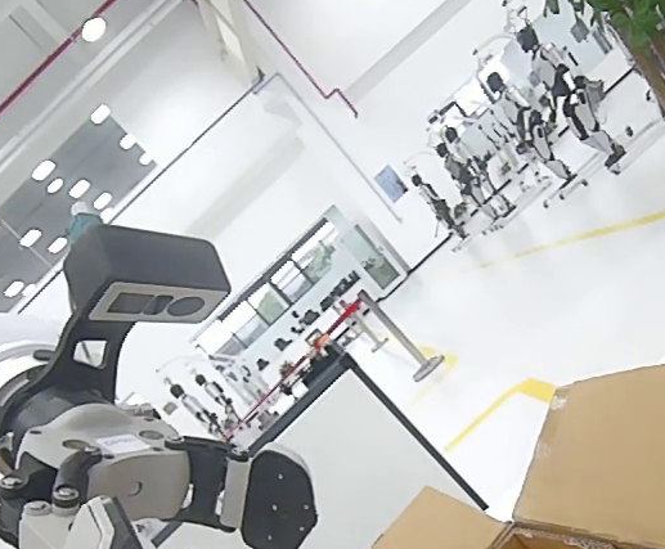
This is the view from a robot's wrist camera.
Measured from the camera, the spot at (45, 14) is 584 cm away.
Measured from the camera, the spot at (165, 468) is 33 cm away.
Measured from the camera, the spot at (304, 426) is 108 cm away.
Measured from the camera, the spot at (323, 444) is 108 cm away.
